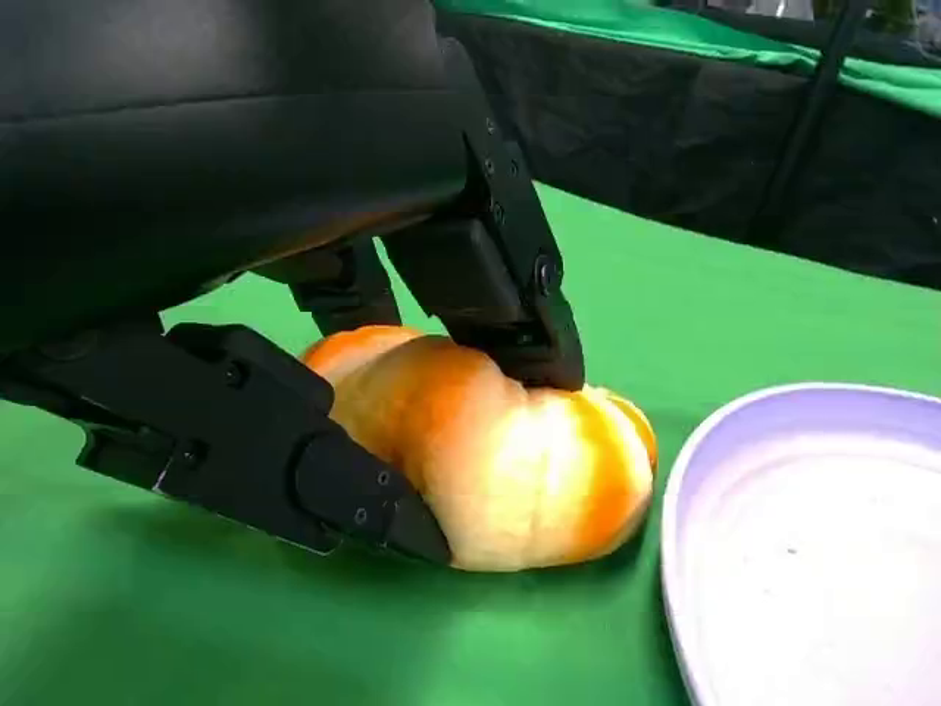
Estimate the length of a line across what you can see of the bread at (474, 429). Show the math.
Real size ≈ 3.8 cm
Endpoints: (442, 531), (496, 365)
Apparent size = √((496 − 442)² + (531 − 365)²) = 175 px
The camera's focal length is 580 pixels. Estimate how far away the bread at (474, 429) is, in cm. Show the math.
Distance from the camera = focal length × real size / apparent size = 580 × 3.8 / 175 = 12.6 cm
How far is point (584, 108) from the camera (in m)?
0.736
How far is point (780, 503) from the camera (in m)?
0.177
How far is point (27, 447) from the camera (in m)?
0.167
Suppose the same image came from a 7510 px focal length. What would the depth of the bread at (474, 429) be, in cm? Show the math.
Distance from the camera = focal length × real size / apparent size = 7510 × 3.8 / 175 = 163.1 cm
